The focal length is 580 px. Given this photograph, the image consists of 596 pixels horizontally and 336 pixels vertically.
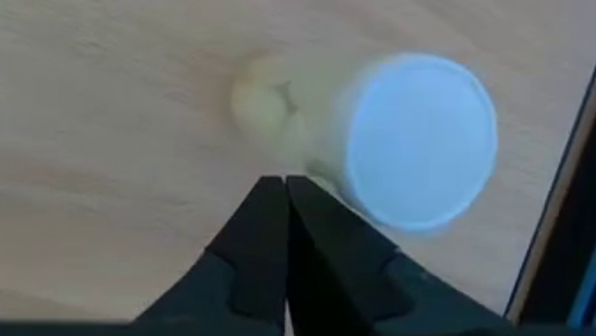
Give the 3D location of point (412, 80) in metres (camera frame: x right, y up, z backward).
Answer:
(0.019, 0.015, -0.100)

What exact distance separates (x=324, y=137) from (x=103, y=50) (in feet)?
0.179

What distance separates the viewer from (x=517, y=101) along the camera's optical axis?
0.170 meters

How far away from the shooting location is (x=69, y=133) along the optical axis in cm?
12.4

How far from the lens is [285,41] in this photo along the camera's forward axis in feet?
0.456

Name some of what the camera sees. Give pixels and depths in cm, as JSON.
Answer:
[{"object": "tiny white-capped plastic bottle", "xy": [416, 140], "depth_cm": 10.3}]

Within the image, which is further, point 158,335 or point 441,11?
point 441,11

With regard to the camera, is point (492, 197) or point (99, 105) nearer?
point (99, 105)

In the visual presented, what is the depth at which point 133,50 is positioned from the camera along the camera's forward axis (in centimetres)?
12.5

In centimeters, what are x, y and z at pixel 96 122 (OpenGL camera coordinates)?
(-4.5, 1.0, -12.6)

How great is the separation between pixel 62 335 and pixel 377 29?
4.97 inches

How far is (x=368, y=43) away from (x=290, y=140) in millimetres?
42

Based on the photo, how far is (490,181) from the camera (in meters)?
0.173

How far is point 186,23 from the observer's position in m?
0.128

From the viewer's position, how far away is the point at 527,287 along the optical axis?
0.246 meters

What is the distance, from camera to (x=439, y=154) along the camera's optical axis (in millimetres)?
106

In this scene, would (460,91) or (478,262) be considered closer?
(460,91)

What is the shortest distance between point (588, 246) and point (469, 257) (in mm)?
87
